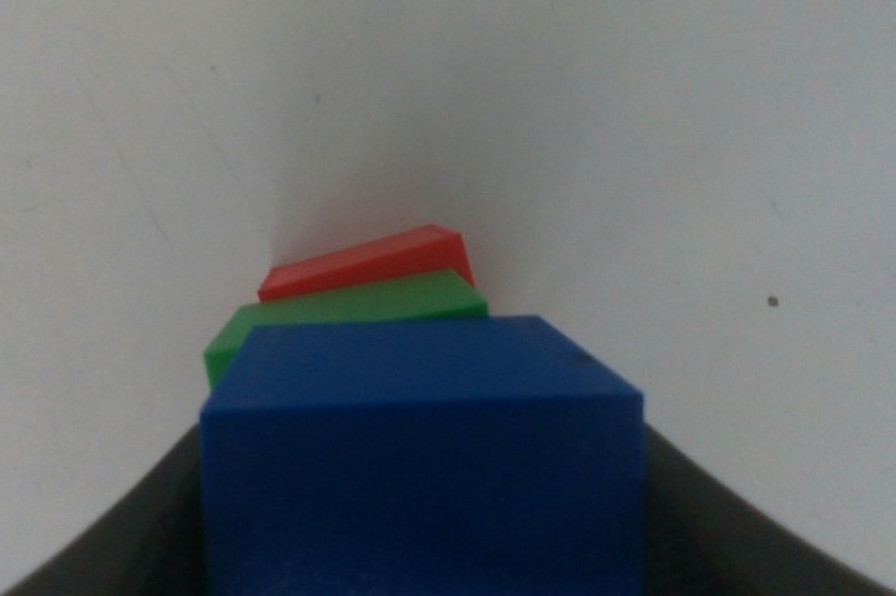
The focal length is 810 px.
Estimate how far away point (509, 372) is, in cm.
10.9
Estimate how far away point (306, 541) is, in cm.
9.3
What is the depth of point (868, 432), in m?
0.254
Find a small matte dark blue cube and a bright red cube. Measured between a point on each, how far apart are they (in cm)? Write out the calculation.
Small matte dark blue cube: pixel (423, 454), depth ≈ 9.4 cm
Bright red cube: pixel (363, 264), depth ≈ 21.3 cm
Offset in the image plane ≈ 2.6 cm
Depth offset = 21.3 - 9.4 = 11.9 cm
Total distance = √(offset in the image plane² + depth offset²) = √(2.6² + 11.9²) = 12.2 cm
